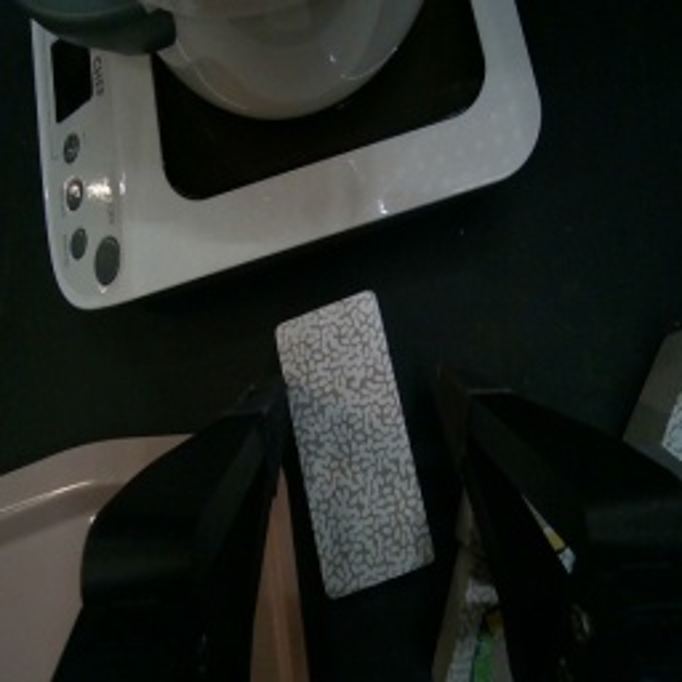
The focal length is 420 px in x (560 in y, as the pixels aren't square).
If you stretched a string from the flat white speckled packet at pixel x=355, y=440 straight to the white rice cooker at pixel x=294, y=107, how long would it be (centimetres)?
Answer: 8.8 cm
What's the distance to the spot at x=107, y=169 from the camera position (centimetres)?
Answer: 15.7 cm
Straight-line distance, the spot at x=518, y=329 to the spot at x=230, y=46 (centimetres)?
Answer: 12.6 cm
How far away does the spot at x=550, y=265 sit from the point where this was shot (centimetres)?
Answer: 16.8 cm
